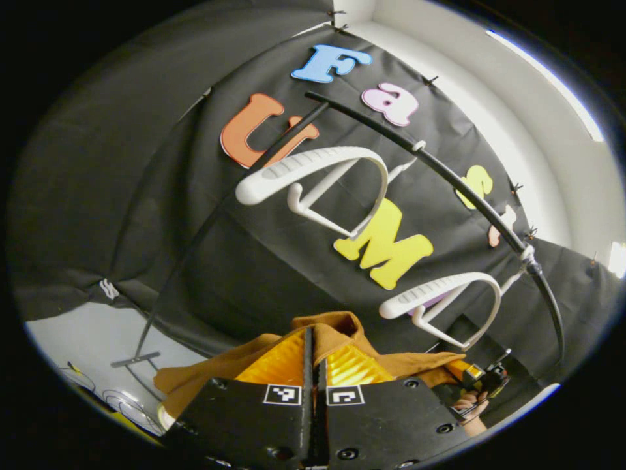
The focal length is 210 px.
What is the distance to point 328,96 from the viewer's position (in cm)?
61.0

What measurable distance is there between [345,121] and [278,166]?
2.322 feet

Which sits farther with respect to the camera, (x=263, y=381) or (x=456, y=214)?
(x=456, y=214)

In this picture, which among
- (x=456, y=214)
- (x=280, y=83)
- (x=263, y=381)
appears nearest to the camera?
(x=263, y=381)

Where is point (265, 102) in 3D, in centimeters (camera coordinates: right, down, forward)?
(-17.2, -53.5, 59.2)

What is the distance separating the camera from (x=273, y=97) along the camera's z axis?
1.962 feet

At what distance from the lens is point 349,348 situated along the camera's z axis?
10.2cm

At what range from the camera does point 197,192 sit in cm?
66.1

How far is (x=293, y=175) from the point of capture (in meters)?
0.090

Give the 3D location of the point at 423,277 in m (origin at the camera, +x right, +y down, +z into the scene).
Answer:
(0.448, 0.195, 0.748)

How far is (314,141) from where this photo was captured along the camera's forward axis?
65.2 centimetres

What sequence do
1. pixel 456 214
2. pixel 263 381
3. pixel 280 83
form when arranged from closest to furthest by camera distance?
pixel 263 381, pixel 280 83, pixel 456 214

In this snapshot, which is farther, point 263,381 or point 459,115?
point 459,115

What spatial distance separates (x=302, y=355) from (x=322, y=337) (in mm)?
21

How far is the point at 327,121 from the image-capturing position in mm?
638

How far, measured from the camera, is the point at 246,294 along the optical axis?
76.0cm

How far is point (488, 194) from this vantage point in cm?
69.1

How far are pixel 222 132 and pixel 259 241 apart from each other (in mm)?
461

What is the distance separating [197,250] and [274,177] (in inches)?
29.83

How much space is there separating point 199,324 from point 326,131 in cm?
112.3

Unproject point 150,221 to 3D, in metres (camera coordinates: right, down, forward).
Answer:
(-0.680, -0.068, 0.678)

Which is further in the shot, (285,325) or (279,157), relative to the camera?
(285,325)

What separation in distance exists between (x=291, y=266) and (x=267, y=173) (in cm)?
65.3
